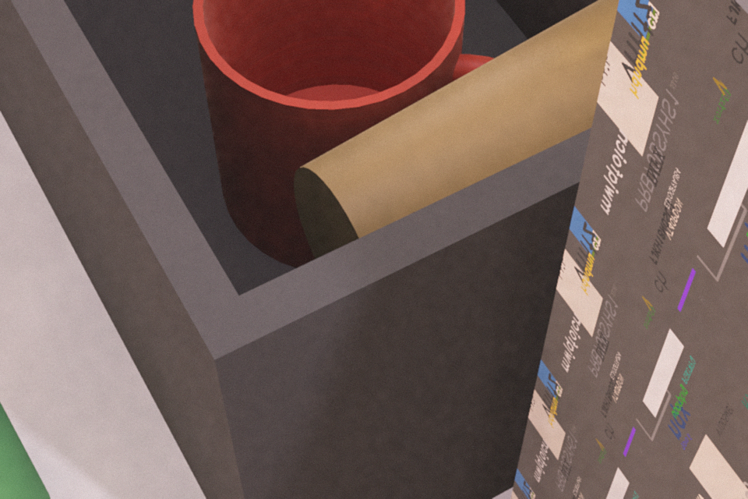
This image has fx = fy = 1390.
Checking: how far is the spot at 217,243 from my camera right now?

Around 48.5 cm.

Find the depth of the spot at 562,46.

Around 37.6 cm.

Camera distance of the spot at 502,213?

Around 29.2 cm.

Which has more distance from the camera: the spot at 252,286 or the spot at 47,1?

The spot at 252,286.

Depth to the spot at 404,166, please.

Around 35.6 cm.

what depth is the spot at 350,161 at

Around 36.1 cm.

The spot at 47,1 from the spot at 350,161, distance?

Around 8.7 cm.

